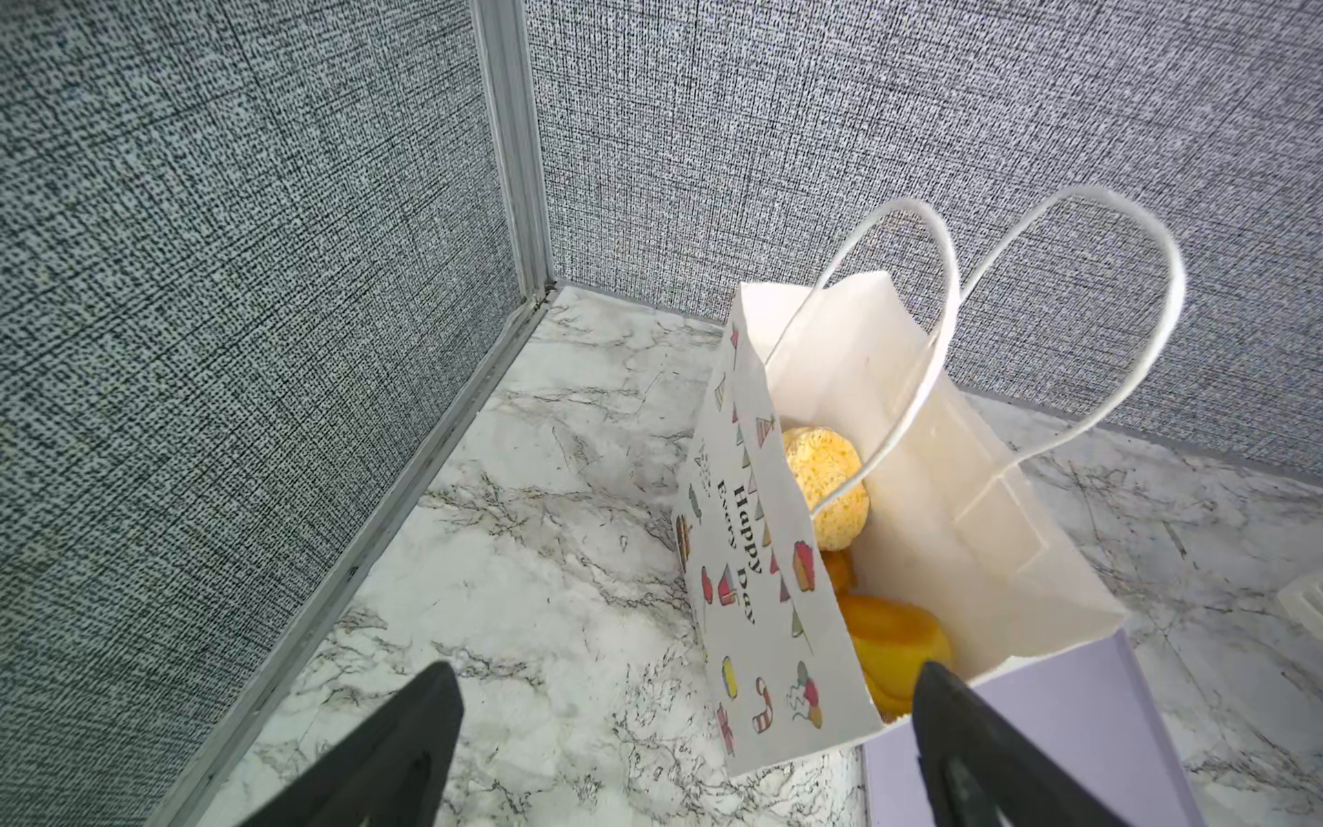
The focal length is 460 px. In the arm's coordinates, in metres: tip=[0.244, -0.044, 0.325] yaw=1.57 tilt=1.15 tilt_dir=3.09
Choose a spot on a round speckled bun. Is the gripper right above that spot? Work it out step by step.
Round speckled bun: pixel (820, 452)
Spot straight below the gripper: (626, 788)
Error right in the picture: about 0.110 m
Error up in the picture: about 0.157 m
Picture right, in the arm's axes = (cos(yaw), sin(yaw)) = (cos(1.57), sin(1.57)) = (0.001, 1.000)
Picture up, in the arm's axes = (-sin(yaw), cos(yaw)) = (-1.000, 0.001)
Move = error right * picture right + error up * picture up = 0.110 * (0.001, 1.000) + 0.157 * (-1.000, 0.001) = (-0.157, 0.110) m
New position = tip + move = (0.244, -0.044) + (-0.157, 0.110) = (0.087, 0.066) m
Length of the move = sqrt((-0.157)^2 + 0.110^2) = 0.192 m
Lined up (within 0.02 m)? 0.192 >= 0.02, so no
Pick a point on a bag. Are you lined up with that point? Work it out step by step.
Bag: pixel (824, 357)
Spot straight below the gripper: (626, 788)
Error right in the picture: about 0.119 m
Error up in the picture: about 0.221 m
Picture right, in the arm's axes = (cos(yaw), sin(yaw)) = (cos(1.57), sin(1.57)) = (0.001, 1.000)
Picture up, in the arm's axes = (-sin(yaw), cos(yaw)) = (-1.000, 0.001)
Move = error right * picture right + error up * picture up = 0.119 * (0.001, 1.000) + 0.221 * (-1.000, 0.001) = (-0.221, 0.119) m
New position = tip + move = (0.244, -0.044) + (-0.221, 0.119) = (0.023, 0.075) m
Length of the move = sqrt((-0.221)^2 + 0.119^2) = 0.251 m
Lined up (within 0.02 m)? 0.251 >= 0.02, so no
